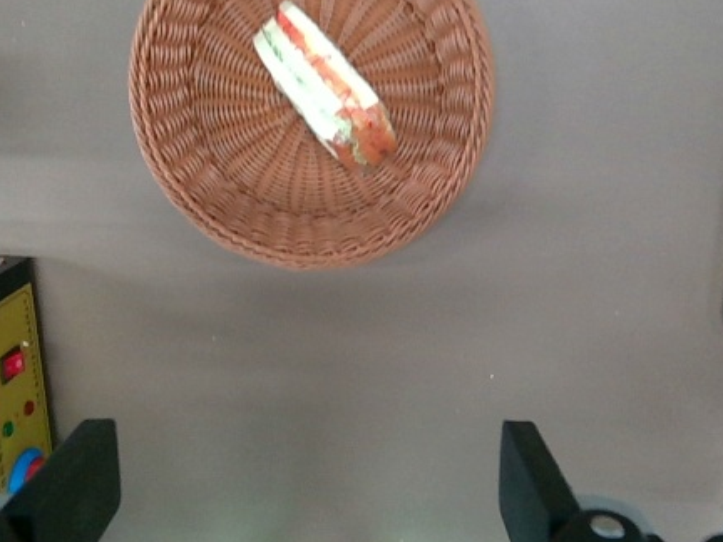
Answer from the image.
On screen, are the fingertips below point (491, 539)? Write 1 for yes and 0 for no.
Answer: 0
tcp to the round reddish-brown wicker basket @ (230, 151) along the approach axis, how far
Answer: 42.7 centimeters
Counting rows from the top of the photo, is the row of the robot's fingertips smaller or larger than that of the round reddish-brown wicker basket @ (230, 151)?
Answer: larger
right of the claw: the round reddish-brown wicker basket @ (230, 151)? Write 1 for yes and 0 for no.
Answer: 0
